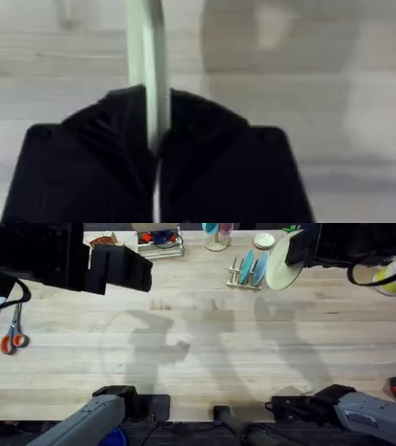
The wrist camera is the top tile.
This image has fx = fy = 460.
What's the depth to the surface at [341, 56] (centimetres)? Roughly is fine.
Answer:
Around 44 cm.
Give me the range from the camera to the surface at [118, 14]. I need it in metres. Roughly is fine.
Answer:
About 0.45 m.
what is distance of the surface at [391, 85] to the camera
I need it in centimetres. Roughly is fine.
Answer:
It's 44 cm away.
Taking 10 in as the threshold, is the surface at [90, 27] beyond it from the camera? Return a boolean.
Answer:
True
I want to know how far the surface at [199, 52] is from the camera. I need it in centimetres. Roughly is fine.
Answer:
Its depth is about 45 cm.
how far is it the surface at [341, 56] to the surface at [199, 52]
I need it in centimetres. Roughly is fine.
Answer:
Approximately 13 cm.
